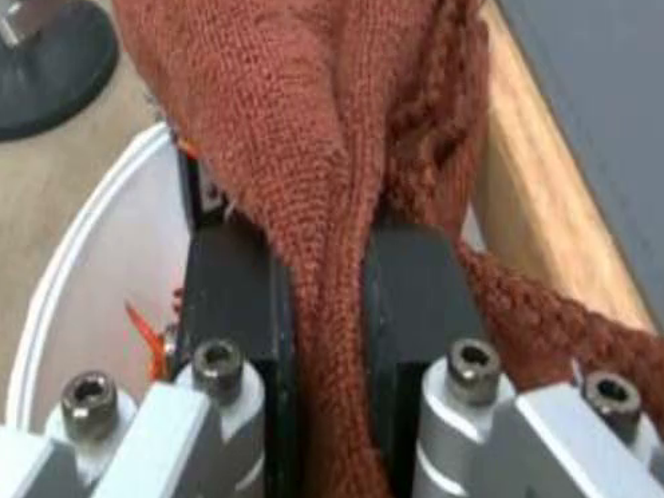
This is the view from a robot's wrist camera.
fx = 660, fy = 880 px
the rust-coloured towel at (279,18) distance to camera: 12.6 cm
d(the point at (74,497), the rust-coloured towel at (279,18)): 7.7 cm
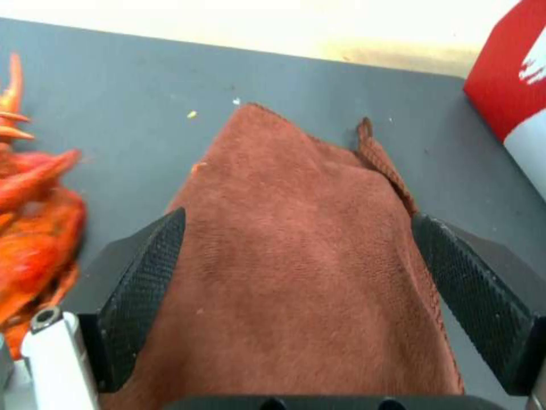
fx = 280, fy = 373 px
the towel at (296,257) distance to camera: 14.1 cm
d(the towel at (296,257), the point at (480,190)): 15.9 cm
